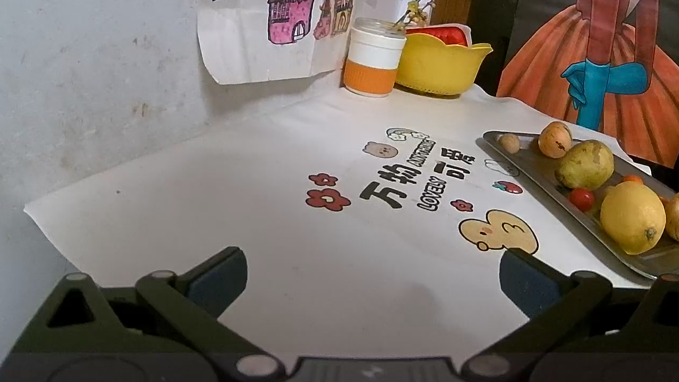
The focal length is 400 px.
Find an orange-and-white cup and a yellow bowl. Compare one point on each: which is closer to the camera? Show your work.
Orange-and-white cup: pixel (376, 44), depth: about 54.8 cm
Yellow bowl: pixel (436, 68), depth: about 61.9 cm
Comparison: 54.8 < 61.9
Closer to the camera: orange-and-white cup
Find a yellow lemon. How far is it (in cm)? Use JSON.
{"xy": [631, 209], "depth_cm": 24.5}
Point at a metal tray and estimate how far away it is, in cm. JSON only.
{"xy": [670, 255], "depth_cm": 26.0}
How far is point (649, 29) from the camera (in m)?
0.827
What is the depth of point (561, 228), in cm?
29.2
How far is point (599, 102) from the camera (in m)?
0.932
